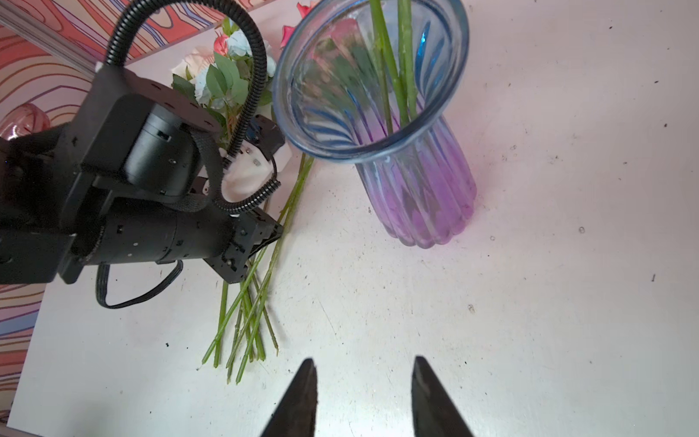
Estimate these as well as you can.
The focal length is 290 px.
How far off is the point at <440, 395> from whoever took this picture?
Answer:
roughly 3.0 inches
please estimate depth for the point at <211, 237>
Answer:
roughly 10.4 inches
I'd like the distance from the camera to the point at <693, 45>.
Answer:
roughly 10.3 inches
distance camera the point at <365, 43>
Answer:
roughly 6.3 inches
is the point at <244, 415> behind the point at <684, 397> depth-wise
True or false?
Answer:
true
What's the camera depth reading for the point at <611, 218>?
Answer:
roughly 10.2 inches
